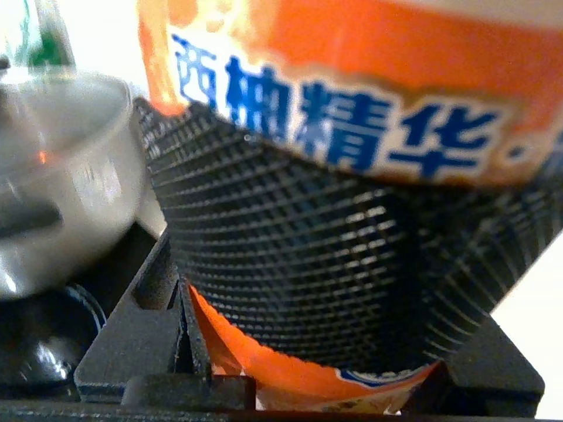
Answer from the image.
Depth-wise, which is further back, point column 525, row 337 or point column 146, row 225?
It would be point column 146, row 225.
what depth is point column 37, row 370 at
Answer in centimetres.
I'd say 27.3cm.
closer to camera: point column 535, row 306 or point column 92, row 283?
Closer: point column 535, row 306
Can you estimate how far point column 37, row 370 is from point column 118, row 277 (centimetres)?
Estimated: 10.1cm.
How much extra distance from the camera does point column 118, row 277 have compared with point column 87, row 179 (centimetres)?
My estimate is 5.5cm.
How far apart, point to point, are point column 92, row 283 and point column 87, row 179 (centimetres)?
It comes to 10.5cm.
